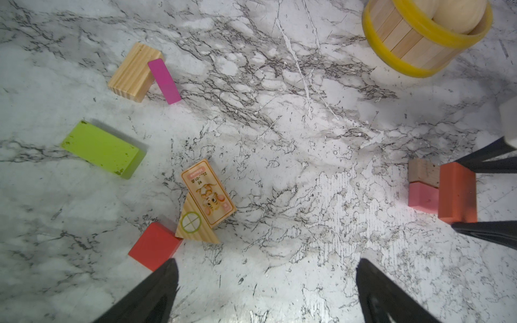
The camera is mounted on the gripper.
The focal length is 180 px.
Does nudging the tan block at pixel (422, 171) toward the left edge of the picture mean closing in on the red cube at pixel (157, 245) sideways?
yes
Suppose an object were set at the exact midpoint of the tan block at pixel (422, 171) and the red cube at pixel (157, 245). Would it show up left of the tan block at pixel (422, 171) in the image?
yes
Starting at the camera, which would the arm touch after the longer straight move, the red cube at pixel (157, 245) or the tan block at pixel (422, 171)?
the tan block
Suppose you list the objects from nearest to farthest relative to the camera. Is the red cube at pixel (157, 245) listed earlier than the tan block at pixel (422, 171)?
yes
